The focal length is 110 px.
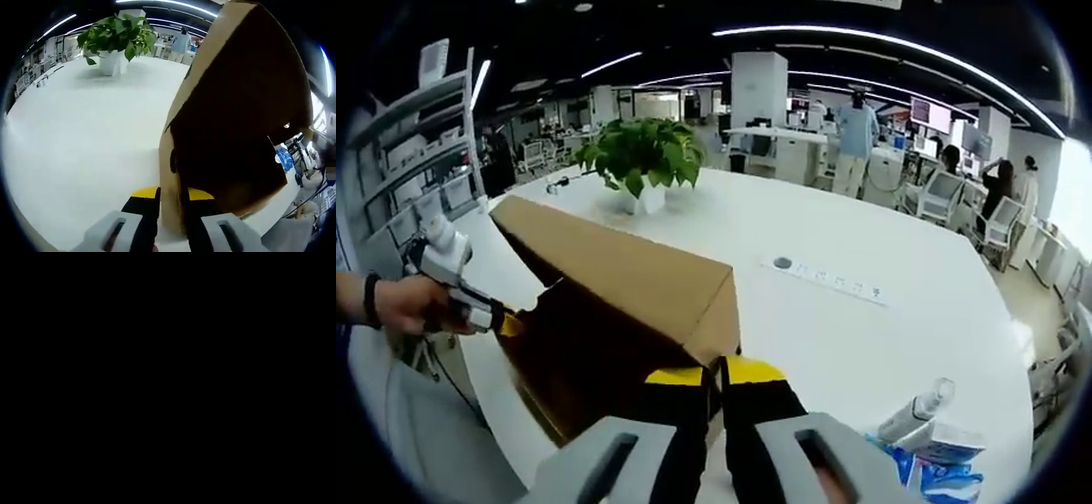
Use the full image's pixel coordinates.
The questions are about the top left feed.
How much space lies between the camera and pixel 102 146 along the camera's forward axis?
0.19 meters

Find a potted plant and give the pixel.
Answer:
(117,36)

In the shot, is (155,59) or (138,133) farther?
(155,59)

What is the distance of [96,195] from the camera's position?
0.13 meters

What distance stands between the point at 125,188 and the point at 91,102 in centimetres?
26.7

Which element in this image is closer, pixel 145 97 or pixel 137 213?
pixel 137 213

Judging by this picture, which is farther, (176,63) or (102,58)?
(176,63)

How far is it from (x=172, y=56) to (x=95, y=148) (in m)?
2.69

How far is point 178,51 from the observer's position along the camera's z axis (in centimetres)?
195.7

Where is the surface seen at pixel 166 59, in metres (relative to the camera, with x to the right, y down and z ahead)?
(-0.147, -1.914, 2.278)

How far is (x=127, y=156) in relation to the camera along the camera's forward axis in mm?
193

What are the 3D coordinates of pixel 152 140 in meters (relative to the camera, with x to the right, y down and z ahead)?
(-0.043, 0.009, 0.233)

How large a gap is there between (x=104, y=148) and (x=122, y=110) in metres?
0.12

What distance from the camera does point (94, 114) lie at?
232 millimetres

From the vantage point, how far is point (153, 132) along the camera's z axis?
0.810ft

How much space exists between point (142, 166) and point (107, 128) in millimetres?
122

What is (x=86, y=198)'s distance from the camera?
0.389 ft

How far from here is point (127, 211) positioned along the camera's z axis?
2.41 inches
